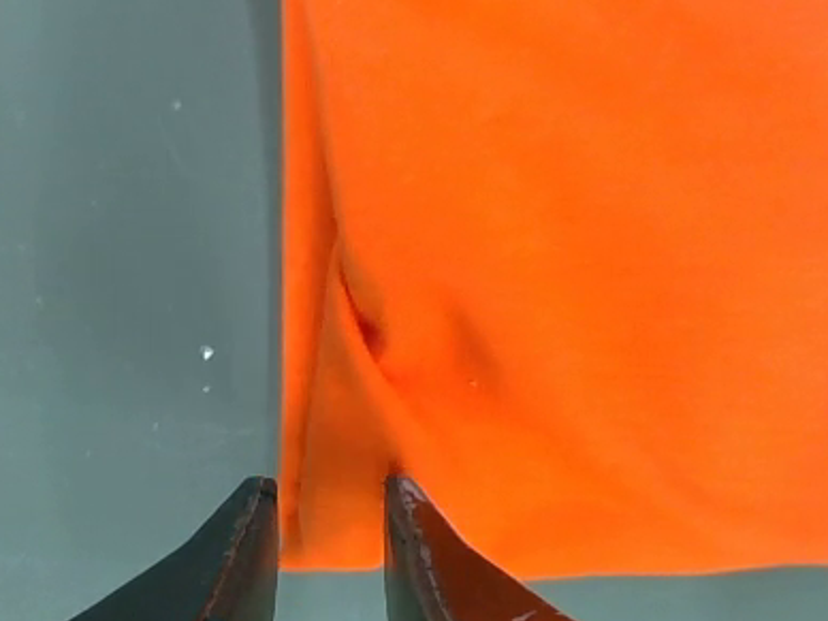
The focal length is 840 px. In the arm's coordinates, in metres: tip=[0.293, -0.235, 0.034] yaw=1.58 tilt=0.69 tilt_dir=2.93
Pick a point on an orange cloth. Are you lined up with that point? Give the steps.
Orange cloth: pixel (641, 144)
Going straight down, the gripper lands at: (321, 485)
Offset right in the picture ≈ 0.055 m
Offset up in the picture ≈ 0.062 m
Picture right, in the arm's axes = (cos(yaw), sin(yaw)) = (cos(1.58), sin(1.58)) = (-0.009, 1.000)
Picture up, in the arm's axes = (-sin(yaw), cos(yaw)) = (-1.000, -0.009)
Move = offset right × picture right + offset up × picture up = 0.055 × (-0.009, 1.000) + 0.062 × (-1.000, -0.009) = (-0.062, 0.054) m
Goal = tip + move = (0.293, -0.235) + (-0.062, 0.054) = (0.231, -0.181) m
Distance to move = √((-0.062)² + 0.054²) = 0.082 m
Lined up (within 0.02 m)? 0.082 ≥ 0.02, so no
